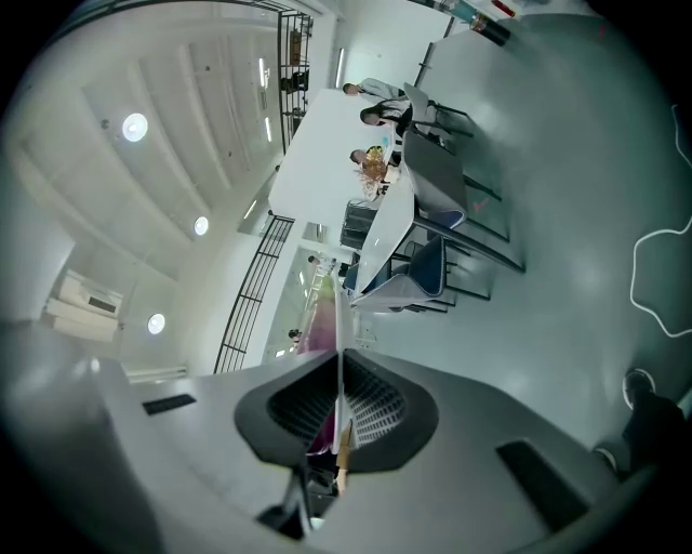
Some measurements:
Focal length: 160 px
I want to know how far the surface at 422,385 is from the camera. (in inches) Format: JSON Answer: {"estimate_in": 2.4}
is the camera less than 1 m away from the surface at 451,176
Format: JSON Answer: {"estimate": true}
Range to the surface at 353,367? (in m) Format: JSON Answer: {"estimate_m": 0.089}
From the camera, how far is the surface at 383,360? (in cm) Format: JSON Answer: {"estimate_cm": 8.6}
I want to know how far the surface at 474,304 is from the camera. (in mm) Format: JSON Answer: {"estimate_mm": 870}
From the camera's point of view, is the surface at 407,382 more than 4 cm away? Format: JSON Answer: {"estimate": true}
